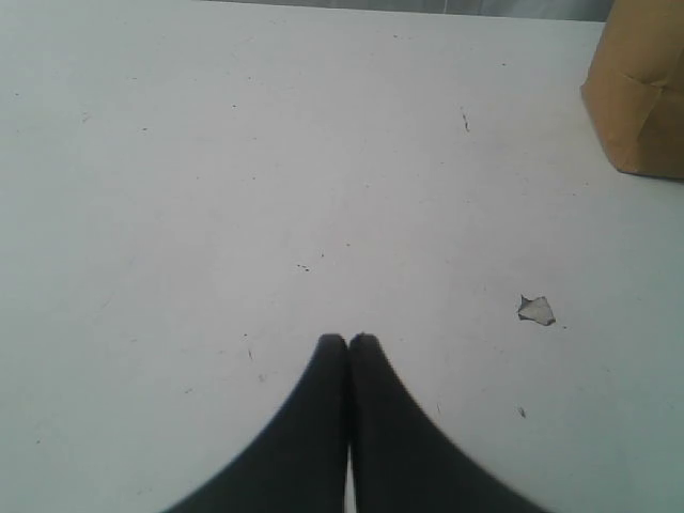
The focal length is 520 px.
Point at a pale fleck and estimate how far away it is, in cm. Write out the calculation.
Location: (537, 310)
Edge pixels: (517, 309), (551, 311)
Apparent size = √((551 − 517)² + (311 − 309)²) = 34 px
Real size ≈ 1.9 cm
Depth = focal length × real size / apparent size = 520 × 1.9 / 34 = 29.1 cm
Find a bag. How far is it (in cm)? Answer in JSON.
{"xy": [641, 96], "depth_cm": 36.9}
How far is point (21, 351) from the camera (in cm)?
26.8
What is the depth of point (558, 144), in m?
0.43
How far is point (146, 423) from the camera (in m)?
0.24
